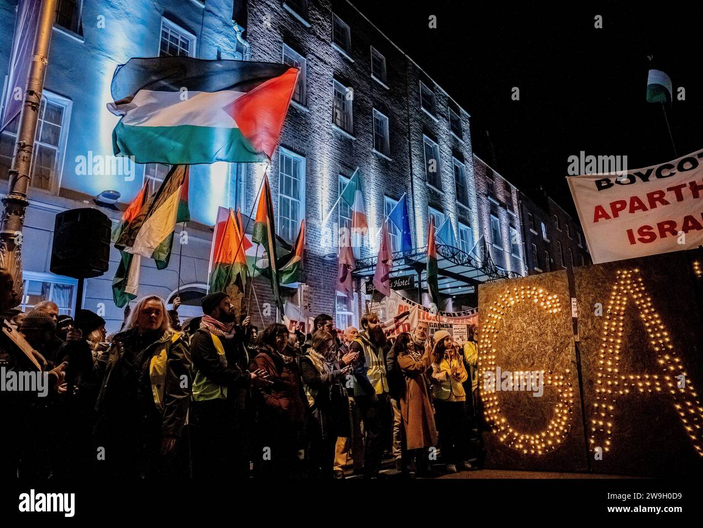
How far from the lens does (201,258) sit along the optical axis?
435 inches

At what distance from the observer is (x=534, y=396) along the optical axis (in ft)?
10.8

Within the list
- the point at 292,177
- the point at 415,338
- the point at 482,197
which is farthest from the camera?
the point at 482,197

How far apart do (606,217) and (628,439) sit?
6.74 feet

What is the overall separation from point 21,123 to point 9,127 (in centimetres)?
436

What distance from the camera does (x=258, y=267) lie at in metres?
10.2

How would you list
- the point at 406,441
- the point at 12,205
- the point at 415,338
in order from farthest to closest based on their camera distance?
1. the point at 415,338
2. the point at 406,441
3. the point at 12,205

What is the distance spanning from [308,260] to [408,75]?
1128 cm

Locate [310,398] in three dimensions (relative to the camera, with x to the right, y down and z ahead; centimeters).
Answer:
(-49, 160, 528)

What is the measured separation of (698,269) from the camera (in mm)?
2898

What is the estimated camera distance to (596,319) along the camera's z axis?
126 inches

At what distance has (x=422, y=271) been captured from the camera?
1511 centimetres

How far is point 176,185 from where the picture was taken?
7232mm

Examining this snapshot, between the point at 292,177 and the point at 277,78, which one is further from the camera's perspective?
the point at 292,177

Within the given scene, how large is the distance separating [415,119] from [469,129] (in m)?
5.85

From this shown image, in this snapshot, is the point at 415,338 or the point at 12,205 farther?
the point at 415,338

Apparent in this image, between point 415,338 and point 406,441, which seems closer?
point 406,441

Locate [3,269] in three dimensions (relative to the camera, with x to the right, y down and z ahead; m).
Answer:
(-2.29, 0.03, 2.91)

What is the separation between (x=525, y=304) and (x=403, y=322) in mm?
6118

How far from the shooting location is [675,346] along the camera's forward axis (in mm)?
2878

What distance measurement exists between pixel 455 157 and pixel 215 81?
17.8 m

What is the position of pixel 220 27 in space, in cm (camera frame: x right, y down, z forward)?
(-370, -666, 1250)

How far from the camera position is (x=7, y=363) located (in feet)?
9.27
